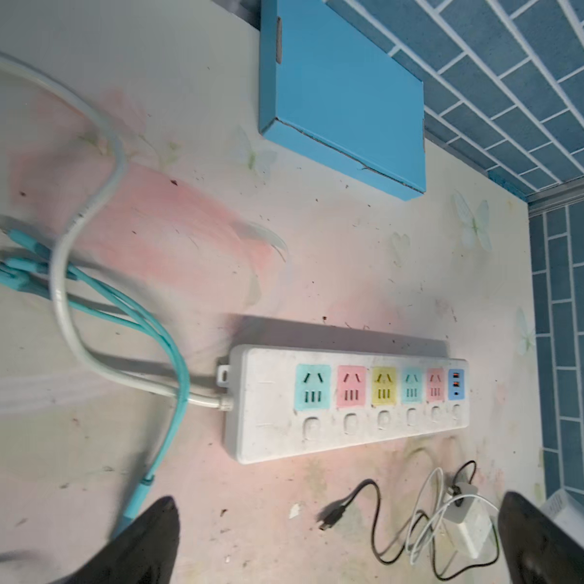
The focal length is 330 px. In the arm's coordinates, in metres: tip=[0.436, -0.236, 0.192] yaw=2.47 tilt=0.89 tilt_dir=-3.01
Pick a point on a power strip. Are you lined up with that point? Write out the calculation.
Power strip: pixel (315, 400)
Where the gripper would land, going straight down: (183, 422)
Error right in the image ≈ 0.094 m
Error up in the image ≈ 0.007 m
Image right, in the arm's axes = (cos(yaw), sin(yaw)) = (cos(2.47), sin(2.47)) = (-0.783, 0.622)
Image up, in the arm's axes = (-sin(yaw), cos(yaw)) = (-0.622, -0.783)
Move = error right × image right + error up × image up = 0.094 × (-0.783, 0.622) + 0.007 × (-0.622, -0.783) = (-0.078, 0.053) m
Target = tip + move = (0.436, -0.236) + (-0.078, 0.053) = (0.358, -0.183) m
Distance to move = √((-0.078)² + 0.053²) = 0.094 m
Lined up (within 0.02 m)? 0.094 ≥ 0.02, so no
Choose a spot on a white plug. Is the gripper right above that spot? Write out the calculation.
White plug: pixel (467, 524)
Where the gripper would land, going straight down: (183, 422)
Error right in the image ≈ 0.312 m
Error up in the image ≈ -0.142 m
Image right, in the arm's axes = (cos(yaw), sin(yaw)) = (cos(2.47), sin(2.47)) = (-0.783, 0.622)
Image up, in the arm's axes = (-sin(yaw), cos(yaw)) = (-0.622, -0.783)
Move = error right × image right + error up × image up = 0.312 × (-0.783, 0.622) + (-0.142) × (-0.622, -0.783) = (-0.156, 0.305) m
Target = tip + move = (0.436, -0.236) + (-0.156, 0.305) = (0.280, 0.069) m
Distance to move = √((-0.156)² + 0.305²) = 0.343 m
Lined up (within 0.02 m)? 0.343 ≥ 0.02, so no
